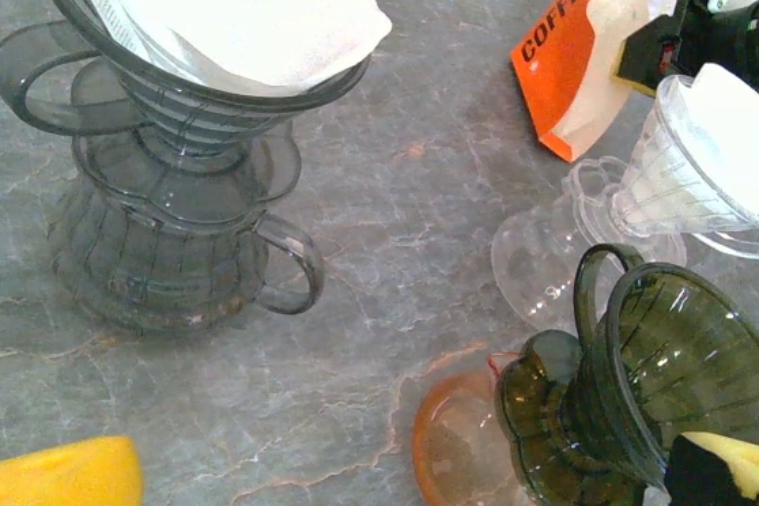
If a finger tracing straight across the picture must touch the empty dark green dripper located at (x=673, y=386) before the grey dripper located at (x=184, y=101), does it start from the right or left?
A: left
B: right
B
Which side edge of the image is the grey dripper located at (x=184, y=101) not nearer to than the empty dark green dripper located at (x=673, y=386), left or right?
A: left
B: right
B
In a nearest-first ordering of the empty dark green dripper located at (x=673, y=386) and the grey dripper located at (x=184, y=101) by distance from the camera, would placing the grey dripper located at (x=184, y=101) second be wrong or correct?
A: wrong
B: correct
A
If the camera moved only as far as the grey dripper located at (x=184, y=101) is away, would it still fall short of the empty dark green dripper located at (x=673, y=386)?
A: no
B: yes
B
